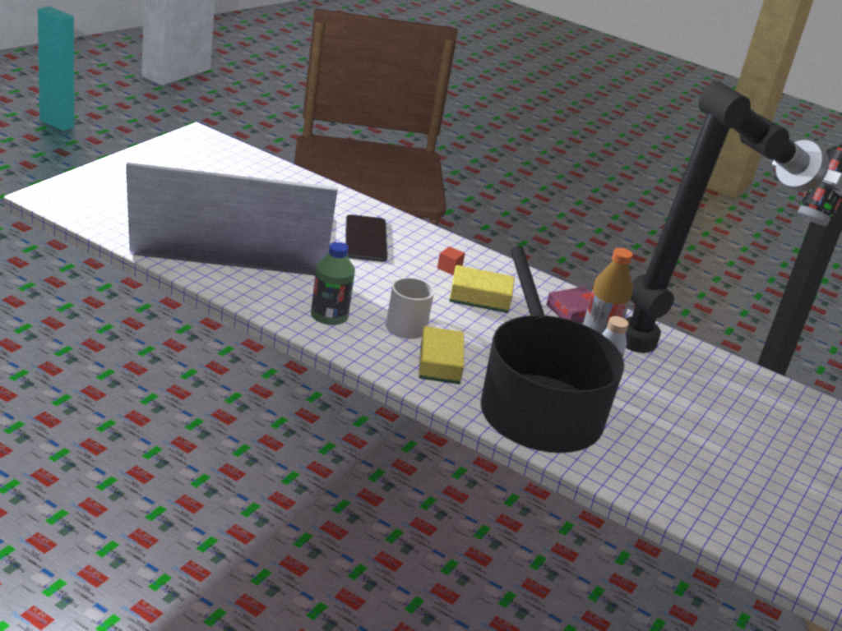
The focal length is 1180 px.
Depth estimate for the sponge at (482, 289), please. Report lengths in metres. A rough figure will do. 2.0
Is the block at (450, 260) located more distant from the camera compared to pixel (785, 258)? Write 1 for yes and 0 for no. 0
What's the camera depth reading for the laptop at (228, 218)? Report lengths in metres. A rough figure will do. 2.0
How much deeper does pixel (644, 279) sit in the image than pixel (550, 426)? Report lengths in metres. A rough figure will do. 0.3
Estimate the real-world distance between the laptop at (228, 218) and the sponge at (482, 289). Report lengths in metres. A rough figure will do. 0.4
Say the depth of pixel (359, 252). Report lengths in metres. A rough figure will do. 2.1
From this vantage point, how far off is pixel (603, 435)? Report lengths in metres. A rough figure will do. 1.8
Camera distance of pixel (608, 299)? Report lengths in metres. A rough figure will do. 1.9
